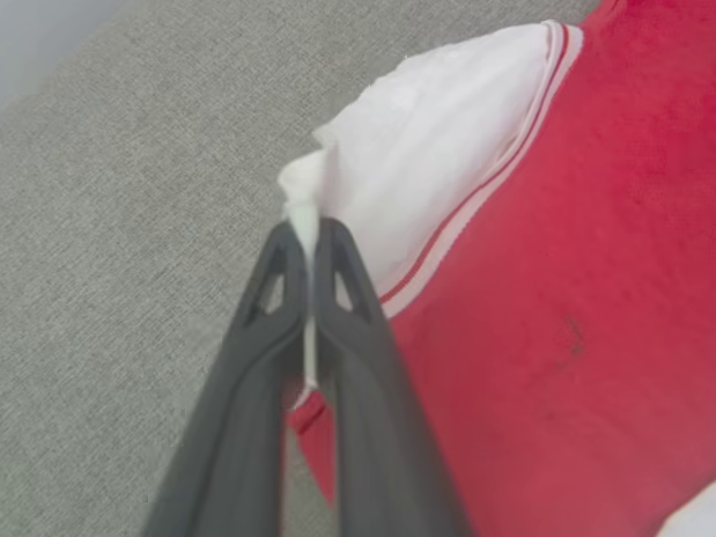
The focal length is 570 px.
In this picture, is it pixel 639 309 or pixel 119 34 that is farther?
pixel 119 34

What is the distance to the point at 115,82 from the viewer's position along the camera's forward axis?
27.6 cm

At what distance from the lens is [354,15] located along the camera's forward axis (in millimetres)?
260

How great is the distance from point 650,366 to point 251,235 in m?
0.153

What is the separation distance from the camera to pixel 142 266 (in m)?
0.236

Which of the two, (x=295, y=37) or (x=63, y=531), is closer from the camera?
(x=63, y=531)

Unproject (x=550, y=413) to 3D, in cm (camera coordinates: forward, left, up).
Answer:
(20.2, -6.5, -4.8)

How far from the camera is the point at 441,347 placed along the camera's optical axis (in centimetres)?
21.1

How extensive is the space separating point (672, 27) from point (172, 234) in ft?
0.749

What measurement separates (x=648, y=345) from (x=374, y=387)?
0.538ft

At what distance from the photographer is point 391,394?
2.75 inches

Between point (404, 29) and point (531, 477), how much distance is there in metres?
0.189

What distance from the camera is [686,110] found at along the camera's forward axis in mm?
222

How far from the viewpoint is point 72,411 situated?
0.223 metres

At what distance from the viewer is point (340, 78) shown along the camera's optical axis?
24.8 centimetres

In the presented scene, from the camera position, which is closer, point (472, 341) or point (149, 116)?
point (472, 341)

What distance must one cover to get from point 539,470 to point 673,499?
42 millimetres

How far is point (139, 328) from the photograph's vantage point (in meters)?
0.229

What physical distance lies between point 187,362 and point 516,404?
0.396 ft

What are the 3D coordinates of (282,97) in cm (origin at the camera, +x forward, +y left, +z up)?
(25.1, 3.4, 7.8)

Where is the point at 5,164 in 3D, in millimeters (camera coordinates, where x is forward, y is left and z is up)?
(272, 177, 51)
